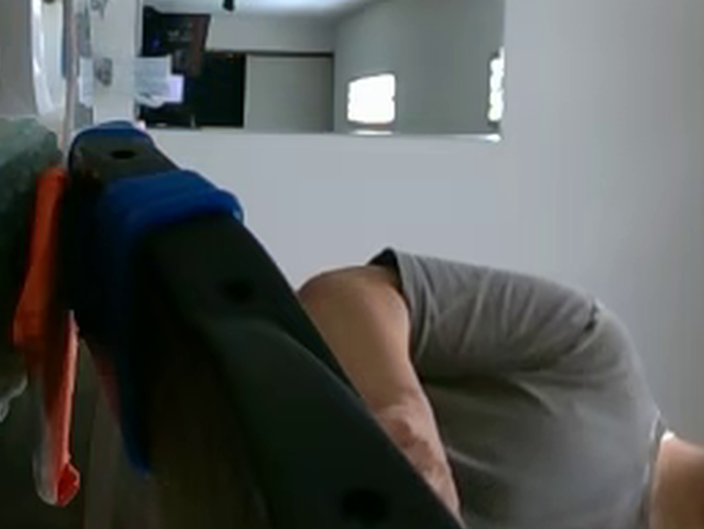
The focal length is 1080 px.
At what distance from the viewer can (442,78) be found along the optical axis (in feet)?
8.892

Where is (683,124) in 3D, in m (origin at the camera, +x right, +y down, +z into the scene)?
(0.778, -0.340, 2.695)

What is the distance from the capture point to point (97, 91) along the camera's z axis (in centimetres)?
241.8

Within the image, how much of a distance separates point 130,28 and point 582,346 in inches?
65.56

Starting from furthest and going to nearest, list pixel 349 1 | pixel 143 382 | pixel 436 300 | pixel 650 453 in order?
pixel 349 1 → pixel 650 453 → pixel 436 300 → pixel 143 382

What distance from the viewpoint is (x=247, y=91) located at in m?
2.653

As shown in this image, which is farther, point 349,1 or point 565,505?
point 349,1

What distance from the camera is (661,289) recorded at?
2750 millimetres

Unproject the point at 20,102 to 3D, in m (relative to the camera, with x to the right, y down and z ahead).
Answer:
(-0.701, -0.339, 2.189)

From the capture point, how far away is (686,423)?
281.4 centimetres

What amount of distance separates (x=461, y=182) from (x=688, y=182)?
0.544 metres

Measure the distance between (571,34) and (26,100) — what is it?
1.298 m

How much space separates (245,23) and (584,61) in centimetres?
81.9

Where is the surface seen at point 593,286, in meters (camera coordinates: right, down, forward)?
(0.564, 0.044, 2.724)

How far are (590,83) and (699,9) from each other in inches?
12.39

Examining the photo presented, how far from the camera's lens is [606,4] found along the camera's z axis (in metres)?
2.620

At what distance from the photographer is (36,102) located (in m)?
2.129

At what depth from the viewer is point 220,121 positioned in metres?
2.653

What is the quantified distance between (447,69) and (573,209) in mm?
450

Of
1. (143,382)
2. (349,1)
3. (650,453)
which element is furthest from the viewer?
(349,1)

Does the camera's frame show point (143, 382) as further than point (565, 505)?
No

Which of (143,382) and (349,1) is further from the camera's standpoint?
(349,1)

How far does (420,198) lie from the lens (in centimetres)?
262.6
